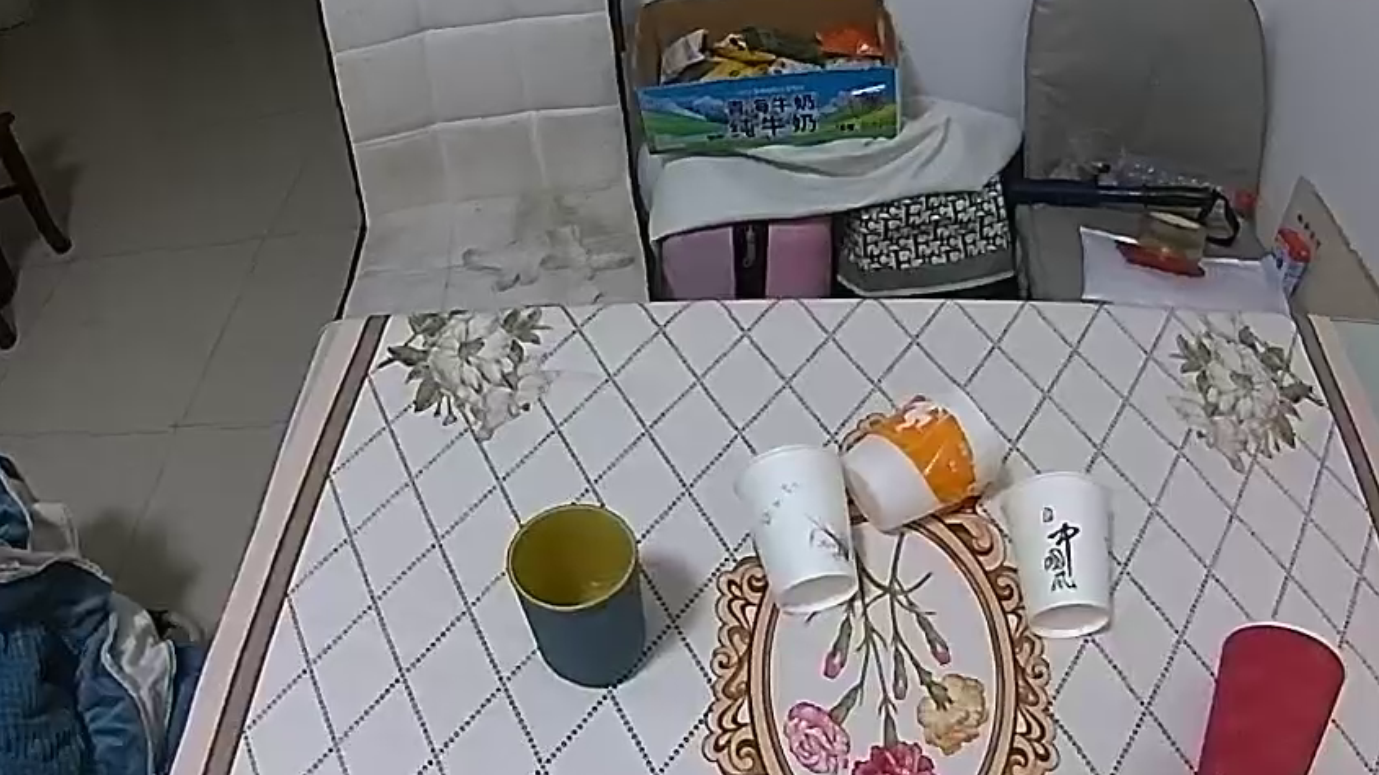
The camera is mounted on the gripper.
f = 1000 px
Q1. Cropping away the half of the image without the orange-and-white cup near (x=924, y=457), which half would be kept, right or left?
(A) left (B) right
A1. B

Q2. Would a coin placed midway between the red paper cup near (x=1277, y=679) and the white paper cup near (x=797, y=487) be on the right of the white paper cup near (x=797, y=487) in the photo?
(A) yes (B) no
A2. A

Q3. If a pointer landed on the orange-and-white cup near (x=924, y=457) when it was meant for the red paper cup near (x=1277, y=679), which direction would correct it, left or right?
(A) left (B) right
A3. B

